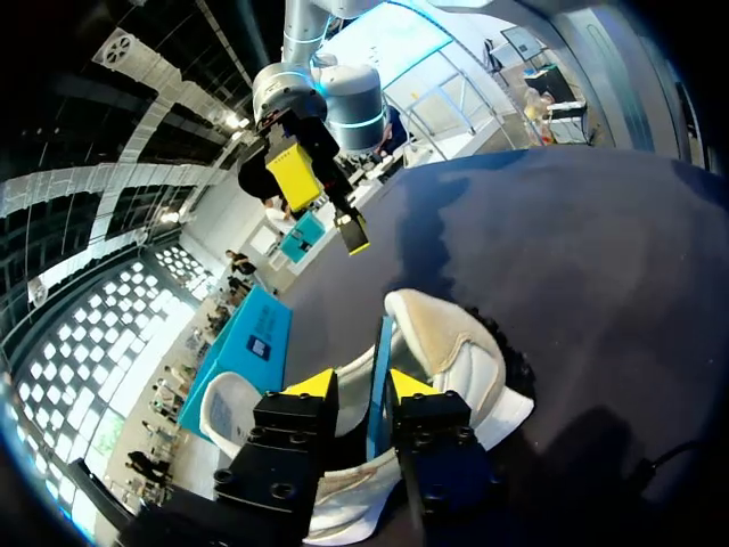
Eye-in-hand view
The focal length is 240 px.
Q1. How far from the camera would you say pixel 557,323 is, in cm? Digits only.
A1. 14.2

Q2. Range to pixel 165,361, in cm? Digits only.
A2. 504.7

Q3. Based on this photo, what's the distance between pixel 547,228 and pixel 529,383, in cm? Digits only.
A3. 16.8

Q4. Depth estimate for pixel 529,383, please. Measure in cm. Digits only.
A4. 13.4

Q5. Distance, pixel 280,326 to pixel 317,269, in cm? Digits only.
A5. 27.1

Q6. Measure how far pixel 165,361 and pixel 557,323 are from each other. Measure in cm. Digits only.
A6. 811.5

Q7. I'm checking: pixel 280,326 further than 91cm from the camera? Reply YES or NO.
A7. NO

